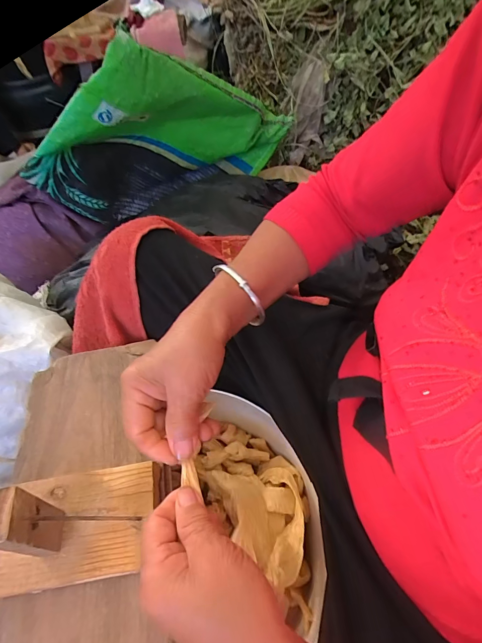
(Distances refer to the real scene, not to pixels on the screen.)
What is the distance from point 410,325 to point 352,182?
140mm

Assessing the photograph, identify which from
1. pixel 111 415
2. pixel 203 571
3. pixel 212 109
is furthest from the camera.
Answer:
pixel 212 109

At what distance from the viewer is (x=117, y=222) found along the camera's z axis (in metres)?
0.839

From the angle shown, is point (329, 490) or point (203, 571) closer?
point (203, 571)

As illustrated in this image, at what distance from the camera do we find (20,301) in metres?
0.557

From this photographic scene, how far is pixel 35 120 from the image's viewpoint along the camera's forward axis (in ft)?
3.350

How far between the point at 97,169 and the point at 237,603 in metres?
0.757

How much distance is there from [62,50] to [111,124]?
53.9cm

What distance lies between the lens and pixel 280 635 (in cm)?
18.4

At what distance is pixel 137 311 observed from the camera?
436 mm

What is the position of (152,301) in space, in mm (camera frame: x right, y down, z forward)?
(-108, -24, 419)

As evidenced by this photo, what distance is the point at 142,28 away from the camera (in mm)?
933

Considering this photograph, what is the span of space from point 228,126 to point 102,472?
67.2cm

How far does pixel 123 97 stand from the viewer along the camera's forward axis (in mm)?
546

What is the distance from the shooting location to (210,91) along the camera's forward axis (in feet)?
1.958

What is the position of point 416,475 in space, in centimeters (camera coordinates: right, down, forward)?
(11.4, 10.0, 22.5)

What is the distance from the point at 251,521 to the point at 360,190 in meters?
0.335

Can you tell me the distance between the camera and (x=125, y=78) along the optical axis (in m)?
0.519

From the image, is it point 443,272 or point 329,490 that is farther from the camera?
point 329,490

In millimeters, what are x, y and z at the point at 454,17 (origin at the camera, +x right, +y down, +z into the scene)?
(411, -586, 664)

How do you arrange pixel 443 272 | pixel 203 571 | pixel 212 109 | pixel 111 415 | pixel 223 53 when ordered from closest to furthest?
pixel 203 571, pixel 443 272, pixel 111 415, pixel 212 109, pixel 223 53

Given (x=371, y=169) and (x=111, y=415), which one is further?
(x=111, y=415)

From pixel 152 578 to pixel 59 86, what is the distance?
118.1 cm
